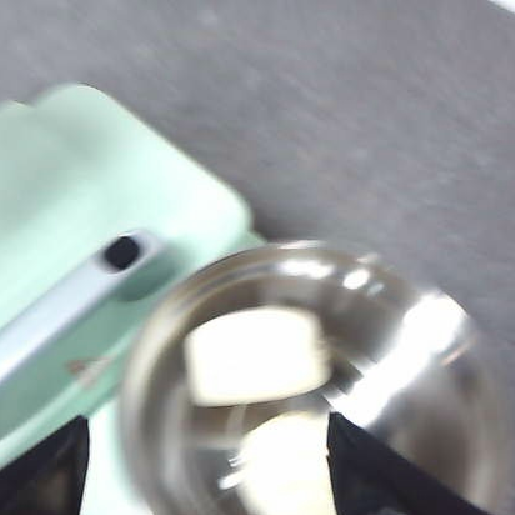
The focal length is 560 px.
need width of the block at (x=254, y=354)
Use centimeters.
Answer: 4.2cm
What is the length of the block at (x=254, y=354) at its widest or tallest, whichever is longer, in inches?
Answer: 2.7in
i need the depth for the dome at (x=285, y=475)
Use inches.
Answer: 9.1in
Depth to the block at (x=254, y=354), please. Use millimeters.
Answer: 247mm
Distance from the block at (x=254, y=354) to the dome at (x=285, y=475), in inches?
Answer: 2.0in
